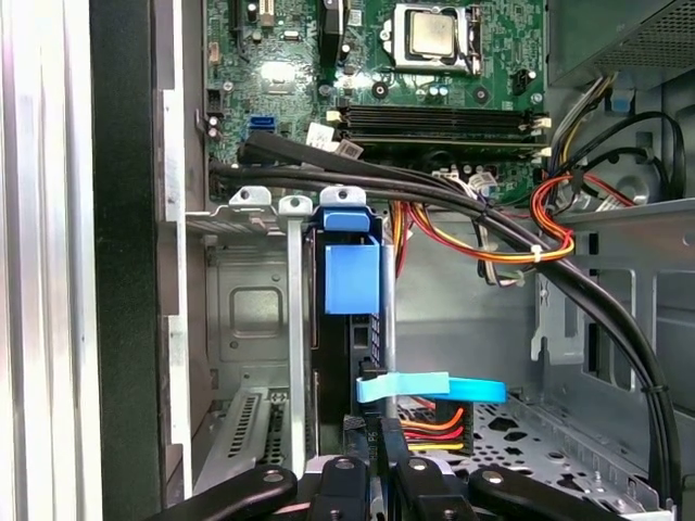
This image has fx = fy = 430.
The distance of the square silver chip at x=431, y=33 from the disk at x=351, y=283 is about 22.9 centimetres.
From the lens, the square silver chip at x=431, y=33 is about 30.2 centimetres away.
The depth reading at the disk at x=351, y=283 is 16.3 centimetres.
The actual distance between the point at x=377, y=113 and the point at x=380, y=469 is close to 23.6 centimetres.
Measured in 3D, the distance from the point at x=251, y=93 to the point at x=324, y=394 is 21.9 centimetres.
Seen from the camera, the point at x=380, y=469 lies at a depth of 13.4 centimetres.
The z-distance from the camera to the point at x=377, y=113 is 29.7 centimetres.
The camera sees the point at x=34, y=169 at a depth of 29.5 centimetres.
